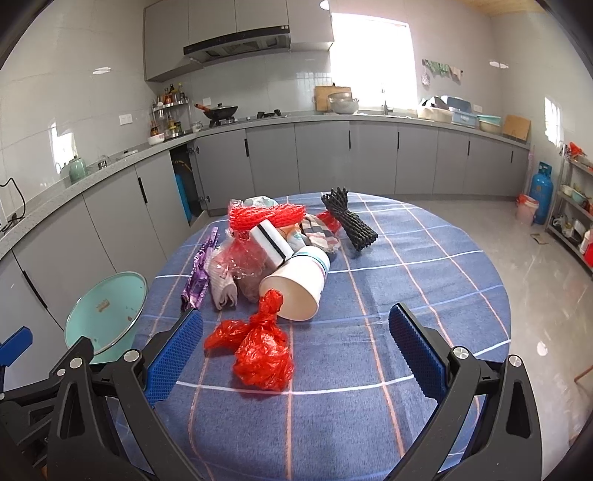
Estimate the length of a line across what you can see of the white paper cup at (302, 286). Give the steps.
Real size ≈ 6.1 cm
Edge pixels: (284, 263), (318, 306)
Size in pixels = sqrt((318 - 284)^2 + (306 - 263)^2) = 55 px
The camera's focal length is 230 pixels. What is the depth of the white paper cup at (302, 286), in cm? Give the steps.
Depth = focal length * real size / size in pixels = 230 * 6.1 / 55 = 25.5 cm
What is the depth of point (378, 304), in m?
0.266
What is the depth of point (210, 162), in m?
1.719
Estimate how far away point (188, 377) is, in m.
0.188
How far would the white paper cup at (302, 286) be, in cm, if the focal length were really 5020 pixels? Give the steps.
Depth = focal length * real size / size in pixels = 5020 * 6.1 / 55 = 556.8 cm
